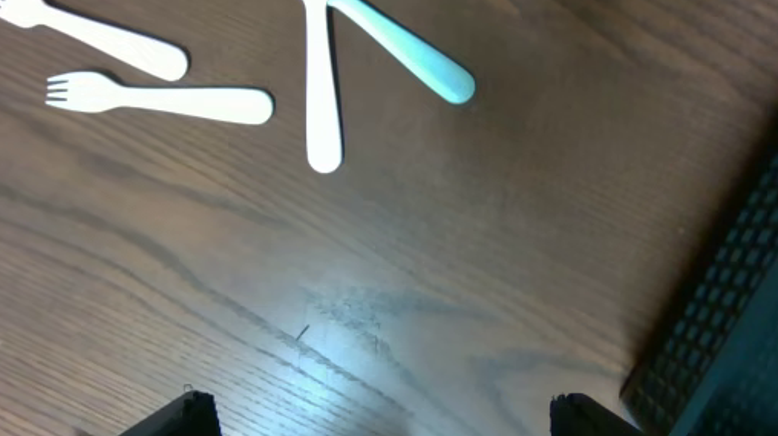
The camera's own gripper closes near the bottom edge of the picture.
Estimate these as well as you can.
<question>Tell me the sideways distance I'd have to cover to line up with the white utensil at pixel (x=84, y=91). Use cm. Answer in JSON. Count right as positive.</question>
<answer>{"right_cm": -20.0}</answer>
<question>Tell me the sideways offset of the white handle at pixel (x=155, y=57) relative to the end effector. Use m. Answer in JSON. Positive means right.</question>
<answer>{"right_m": -0.149}</answer>
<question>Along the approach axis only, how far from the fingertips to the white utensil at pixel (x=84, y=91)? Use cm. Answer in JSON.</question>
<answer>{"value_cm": 27.7}</answer>
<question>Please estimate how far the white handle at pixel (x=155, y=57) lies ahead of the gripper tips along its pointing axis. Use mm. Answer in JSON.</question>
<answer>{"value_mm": 281}</answer>
